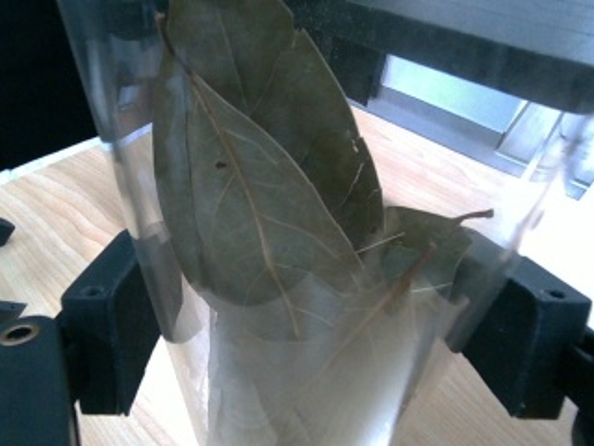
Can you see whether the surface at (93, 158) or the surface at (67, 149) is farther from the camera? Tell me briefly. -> Farther: the surface at (67, 149)
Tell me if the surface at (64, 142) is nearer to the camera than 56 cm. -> No.
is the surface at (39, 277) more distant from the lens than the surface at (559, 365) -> Yes.
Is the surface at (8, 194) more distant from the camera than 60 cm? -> No.
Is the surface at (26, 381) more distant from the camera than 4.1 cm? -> Yes.
